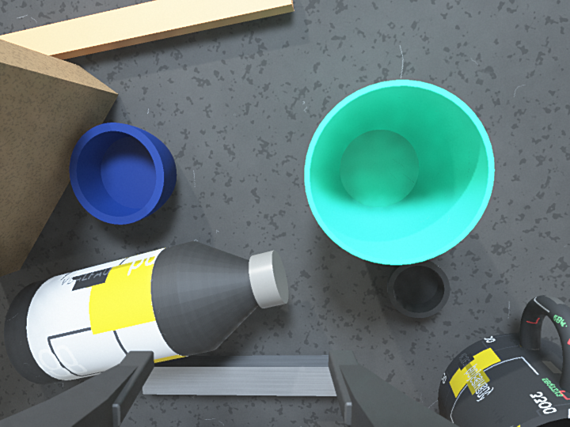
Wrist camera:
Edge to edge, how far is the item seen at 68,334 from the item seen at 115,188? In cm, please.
1.9

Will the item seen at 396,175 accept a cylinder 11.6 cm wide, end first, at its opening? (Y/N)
N.

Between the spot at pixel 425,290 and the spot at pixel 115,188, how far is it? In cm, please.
20.3

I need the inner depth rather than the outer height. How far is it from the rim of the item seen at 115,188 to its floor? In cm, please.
2.1

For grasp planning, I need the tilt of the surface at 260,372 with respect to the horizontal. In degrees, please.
0

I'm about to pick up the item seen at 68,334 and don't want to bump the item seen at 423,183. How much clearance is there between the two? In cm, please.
4.0

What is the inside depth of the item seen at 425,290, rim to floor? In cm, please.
1.1

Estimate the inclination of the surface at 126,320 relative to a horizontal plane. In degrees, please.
7

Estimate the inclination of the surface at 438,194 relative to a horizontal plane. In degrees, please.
79

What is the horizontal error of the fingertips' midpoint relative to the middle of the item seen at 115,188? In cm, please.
11.4

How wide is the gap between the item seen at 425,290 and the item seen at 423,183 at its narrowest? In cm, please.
2.7

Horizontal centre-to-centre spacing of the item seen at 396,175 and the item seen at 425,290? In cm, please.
7.2

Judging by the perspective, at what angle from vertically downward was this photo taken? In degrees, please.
12

